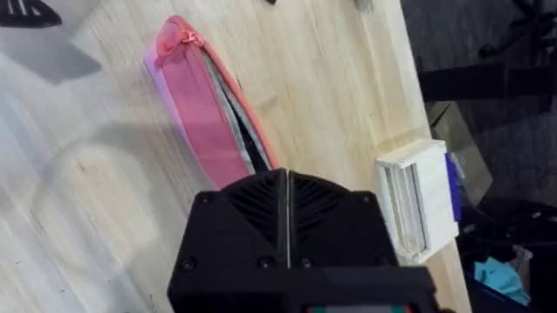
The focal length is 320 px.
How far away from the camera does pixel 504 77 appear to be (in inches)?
47.16

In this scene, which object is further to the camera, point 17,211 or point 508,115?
point 508,115

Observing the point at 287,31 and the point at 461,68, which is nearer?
the point at 287,31

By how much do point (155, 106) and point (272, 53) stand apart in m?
0.172

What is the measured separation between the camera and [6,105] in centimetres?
32.4

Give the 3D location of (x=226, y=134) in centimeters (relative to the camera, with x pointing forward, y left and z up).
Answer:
(34.1, 6.0, 1.9)

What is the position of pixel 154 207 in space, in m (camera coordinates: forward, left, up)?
(0.397, 0.160, -0.069)

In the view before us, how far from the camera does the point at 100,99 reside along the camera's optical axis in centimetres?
35.9

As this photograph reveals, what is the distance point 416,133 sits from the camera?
0.576m

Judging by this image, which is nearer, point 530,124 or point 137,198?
point 137,198

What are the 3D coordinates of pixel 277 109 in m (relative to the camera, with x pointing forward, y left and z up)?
(0.453, 0.008, 0.060)

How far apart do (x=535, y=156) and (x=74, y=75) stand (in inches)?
108.15

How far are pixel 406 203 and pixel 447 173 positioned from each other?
0.091 m

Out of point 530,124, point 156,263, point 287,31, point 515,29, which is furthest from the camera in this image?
point 530,124

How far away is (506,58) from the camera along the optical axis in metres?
2.009

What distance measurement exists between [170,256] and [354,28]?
1.395 feet

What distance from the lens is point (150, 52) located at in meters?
0.354

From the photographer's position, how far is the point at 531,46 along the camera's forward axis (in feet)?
6.818

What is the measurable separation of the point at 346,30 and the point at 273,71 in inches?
5.53

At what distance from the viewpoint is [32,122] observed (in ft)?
1.097

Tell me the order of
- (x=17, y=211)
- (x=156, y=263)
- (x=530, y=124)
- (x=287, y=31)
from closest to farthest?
(x=17, y=211) → (x=156, y=263) → (x=287, y=31) → (x=530, y=124)

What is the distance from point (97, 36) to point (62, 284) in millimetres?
285

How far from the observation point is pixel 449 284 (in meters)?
0.669
